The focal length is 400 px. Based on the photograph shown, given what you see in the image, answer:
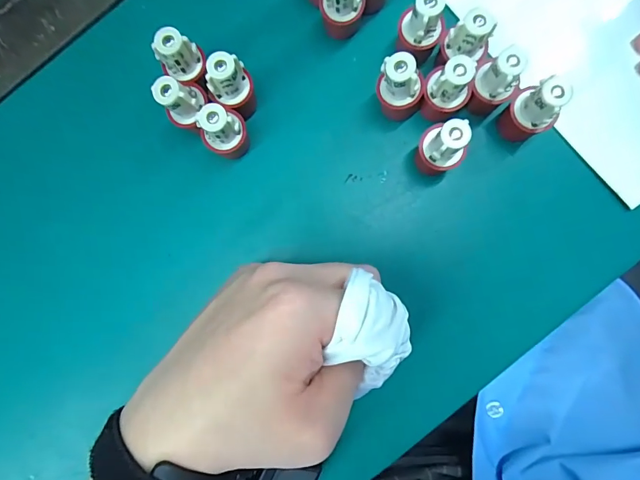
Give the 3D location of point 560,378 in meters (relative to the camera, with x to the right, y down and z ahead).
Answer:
(0.170, 0.098, 0.289)

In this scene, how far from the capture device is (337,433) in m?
0.15

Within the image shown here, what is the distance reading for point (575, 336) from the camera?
29.7cm

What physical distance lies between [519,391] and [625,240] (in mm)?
134

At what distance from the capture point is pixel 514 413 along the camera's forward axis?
0.29 meters

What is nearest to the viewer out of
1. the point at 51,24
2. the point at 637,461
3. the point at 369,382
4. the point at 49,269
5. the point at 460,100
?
the point at 369,382

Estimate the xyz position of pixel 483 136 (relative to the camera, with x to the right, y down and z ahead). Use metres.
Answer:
(0.091, -0.057, 0.226)

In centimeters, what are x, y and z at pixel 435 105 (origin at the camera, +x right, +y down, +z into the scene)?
(6.0, -6.9, 20.9)

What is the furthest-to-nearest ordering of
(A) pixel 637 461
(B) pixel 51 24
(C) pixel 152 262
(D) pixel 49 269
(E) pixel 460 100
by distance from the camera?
1. (C) pixel 152 262
2. (D) pixel 49 269
3. (A) pixel 637 461
4. (B) pixel 51 24
5. (E) pixel 460 100

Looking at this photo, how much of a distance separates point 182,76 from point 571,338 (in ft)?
1.03

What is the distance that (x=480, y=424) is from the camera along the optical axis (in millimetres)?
291

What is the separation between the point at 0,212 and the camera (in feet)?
1.36

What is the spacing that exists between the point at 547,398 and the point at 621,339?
7.7 centimetres

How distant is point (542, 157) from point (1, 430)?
0.62m

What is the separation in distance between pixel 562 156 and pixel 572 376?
16.4cm

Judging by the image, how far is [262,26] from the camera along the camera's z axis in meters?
0.24

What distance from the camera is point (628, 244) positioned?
0.22m

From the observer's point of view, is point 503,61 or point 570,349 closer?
point 503,61

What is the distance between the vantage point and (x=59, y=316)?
49.6 cm

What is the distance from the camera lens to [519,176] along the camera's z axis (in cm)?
22.7

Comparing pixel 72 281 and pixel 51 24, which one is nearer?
pixel 51 24

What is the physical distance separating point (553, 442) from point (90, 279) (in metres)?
0.53

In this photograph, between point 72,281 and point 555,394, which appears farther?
point 72,281
